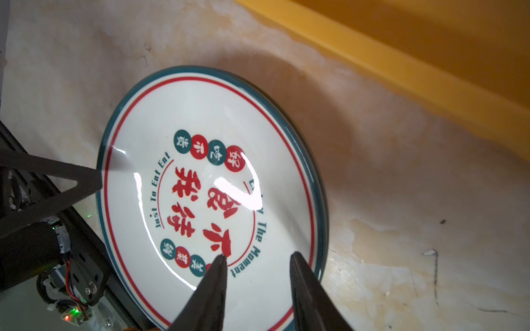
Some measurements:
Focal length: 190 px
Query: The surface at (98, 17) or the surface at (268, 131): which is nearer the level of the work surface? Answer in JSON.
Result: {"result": "surface at (98, 17)"}
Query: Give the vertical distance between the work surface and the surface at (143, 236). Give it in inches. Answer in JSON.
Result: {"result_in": 1.3}
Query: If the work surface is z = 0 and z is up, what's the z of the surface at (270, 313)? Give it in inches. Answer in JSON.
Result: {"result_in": 1.4}
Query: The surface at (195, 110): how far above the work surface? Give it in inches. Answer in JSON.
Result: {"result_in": 1.4}
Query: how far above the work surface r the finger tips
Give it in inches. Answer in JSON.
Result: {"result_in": 2.6}
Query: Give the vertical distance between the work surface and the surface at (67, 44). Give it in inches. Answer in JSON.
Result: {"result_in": 0.0}
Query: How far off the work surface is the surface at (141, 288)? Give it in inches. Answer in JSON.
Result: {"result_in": 1.7}
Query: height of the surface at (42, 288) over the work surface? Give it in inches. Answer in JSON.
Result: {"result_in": 0.7}
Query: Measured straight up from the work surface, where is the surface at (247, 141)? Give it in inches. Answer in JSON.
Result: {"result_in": 1.3}
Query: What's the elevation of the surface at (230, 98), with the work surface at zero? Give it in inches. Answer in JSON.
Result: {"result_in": 1.6}
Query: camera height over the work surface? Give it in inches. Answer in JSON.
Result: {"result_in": 5.8}
